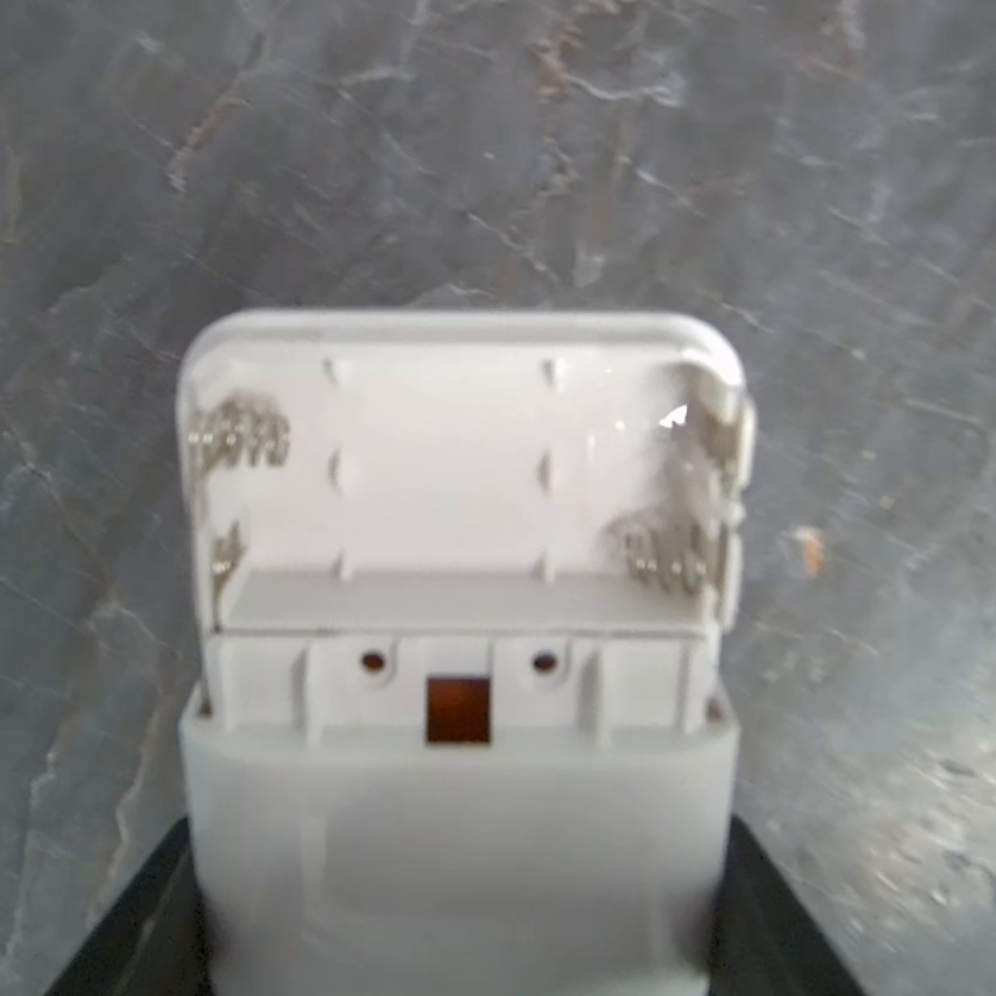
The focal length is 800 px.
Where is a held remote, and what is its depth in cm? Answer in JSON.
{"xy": [455, 960], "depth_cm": 7.8}
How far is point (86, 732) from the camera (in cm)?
18.4
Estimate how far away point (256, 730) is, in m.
0.076
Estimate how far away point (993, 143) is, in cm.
14.0
